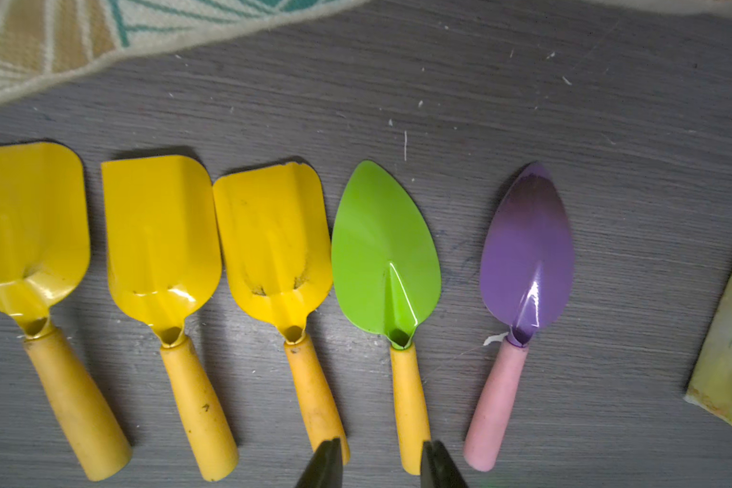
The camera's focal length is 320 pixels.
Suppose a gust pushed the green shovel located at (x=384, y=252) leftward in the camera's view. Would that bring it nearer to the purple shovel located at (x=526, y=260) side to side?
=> No
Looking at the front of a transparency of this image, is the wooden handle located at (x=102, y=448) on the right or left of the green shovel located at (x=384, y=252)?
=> Left
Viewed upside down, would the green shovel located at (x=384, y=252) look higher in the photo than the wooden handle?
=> No
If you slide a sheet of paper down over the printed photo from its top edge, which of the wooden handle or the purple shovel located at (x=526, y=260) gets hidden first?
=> The purple shovel
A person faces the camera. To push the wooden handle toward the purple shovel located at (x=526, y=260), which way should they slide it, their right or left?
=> Left
